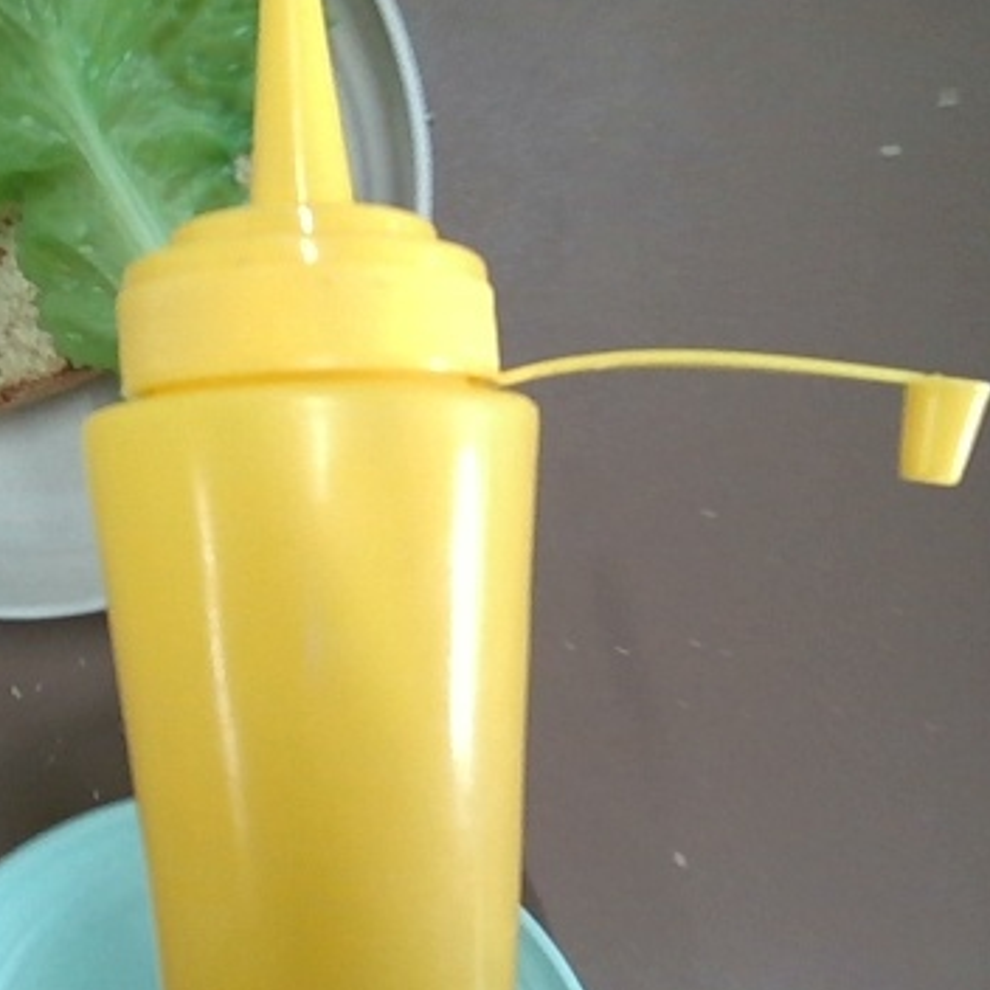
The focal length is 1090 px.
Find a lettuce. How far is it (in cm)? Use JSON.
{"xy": [77, 99], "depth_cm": 21.5}
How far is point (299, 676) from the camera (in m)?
0.086
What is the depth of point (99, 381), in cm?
27.1
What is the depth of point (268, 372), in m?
0.084
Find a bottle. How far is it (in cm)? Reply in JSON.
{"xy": [313, 465], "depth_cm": 8.3}
